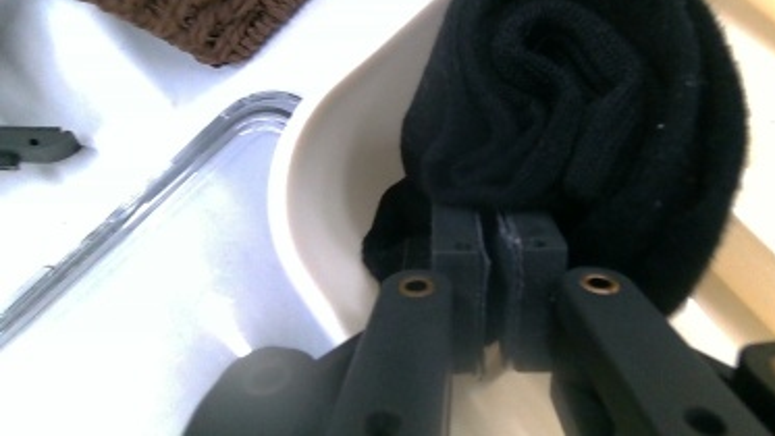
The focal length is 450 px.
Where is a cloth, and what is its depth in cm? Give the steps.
Pixel: (576, 117)
Edges: (441, 33), (738, 173)
Size in the image = sqrt((738 - 441)^2 + (173 - 33)^2) = 328 px
Actual size: about 5.2 cm
Depth = focal length * actual size / size in the image = 450 * 5.2 / 328 = 7.1 cm
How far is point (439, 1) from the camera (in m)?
0.078
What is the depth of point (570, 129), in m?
0.074
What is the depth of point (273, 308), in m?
0.160
